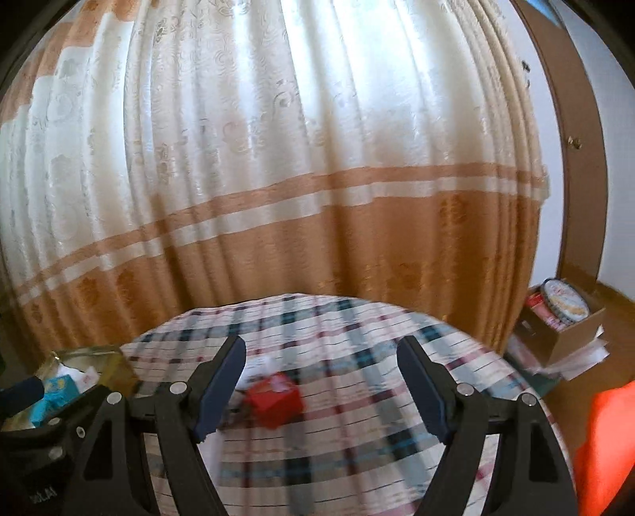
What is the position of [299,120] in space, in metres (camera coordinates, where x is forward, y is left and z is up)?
(0.321, 0.033, 0.234)

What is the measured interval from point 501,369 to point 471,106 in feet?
1.702

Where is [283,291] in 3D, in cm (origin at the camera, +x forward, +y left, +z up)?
(44.3, 6.8, -3.4)

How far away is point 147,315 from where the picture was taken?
0.471m

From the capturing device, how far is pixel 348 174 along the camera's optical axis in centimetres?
39.4

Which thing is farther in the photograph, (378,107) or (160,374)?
(378,107)

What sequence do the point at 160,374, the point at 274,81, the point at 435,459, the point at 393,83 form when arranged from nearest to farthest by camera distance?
the point at 435,459 → the point at 160,374 → the point at 274,81 → the point at 393,83

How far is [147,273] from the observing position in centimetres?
46.3

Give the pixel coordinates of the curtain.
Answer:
(317, 158)

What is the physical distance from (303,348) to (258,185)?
0.894ft

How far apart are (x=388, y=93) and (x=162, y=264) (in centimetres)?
57.3

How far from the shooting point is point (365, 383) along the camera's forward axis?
215 millimetres

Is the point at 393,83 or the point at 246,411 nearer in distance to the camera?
the point at 246,411

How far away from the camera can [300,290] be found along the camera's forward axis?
0.434 metres

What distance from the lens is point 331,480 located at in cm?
12.9

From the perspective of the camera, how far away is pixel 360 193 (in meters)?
0.406

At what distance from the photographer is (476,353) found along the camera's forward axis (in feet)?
0.664

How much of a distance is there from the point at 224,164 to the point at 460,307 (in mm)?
660
